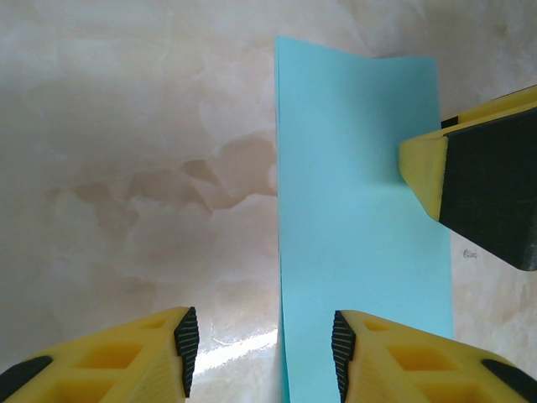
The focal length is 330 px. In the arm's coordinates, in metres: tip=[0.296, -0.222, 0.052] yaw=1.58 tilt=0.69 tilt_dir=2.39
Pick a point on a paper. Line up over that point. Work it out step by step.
Paper: at (362, 248)
Going straight down, the gripper lands at: (214, 294)
Gap right in the picture ≈ 0.077 m
Gap up in the picture ≈ 0.014 m
Picture right, in the arm's axes = (cos(yaw), sin(yaw)) = (cos(1.58), sin(1.58)) = (-0.009, 1.000)
Picture up, in the arm's axes = (-sin(yaw), cos(yaw)) = (-1.000, -0.009)
Move = gap right × picture right + gap up × picture up = 0.077 × (-0.009, 1.000) + 0.014 × (-1.000, -0.009) = (-0.015, 0.077) m
Target = tip + move = (0.296, -0.222) + (-0.015, 0.077) = (0.281, -0.145) m
Length of the move = √((-0.015)² + 0.077²) = 0.078 m
Lined up already (within 0.02 m)? 0.078 ≥ 0.02, so no
